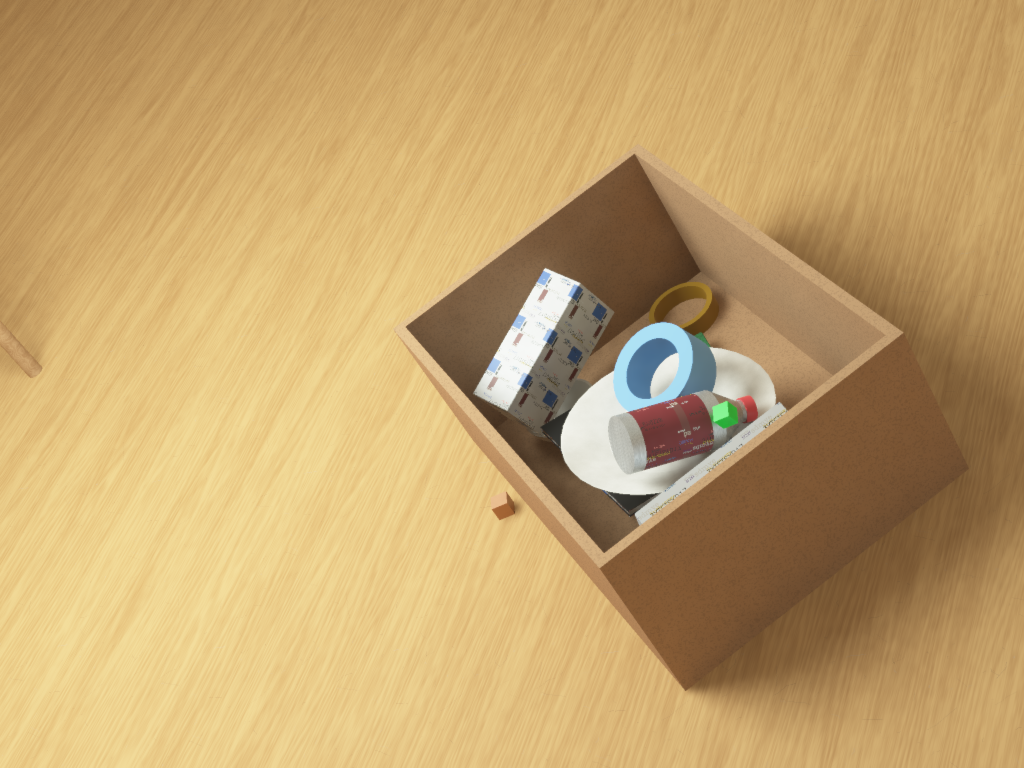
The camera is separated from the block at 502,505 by 2.34 meters.
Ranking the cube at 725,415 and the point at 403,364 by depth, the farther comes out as the point at 403,364.
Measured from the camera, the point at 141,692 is 2.46 meters away.
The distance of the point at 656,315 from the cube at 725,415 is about 0.45 meters.
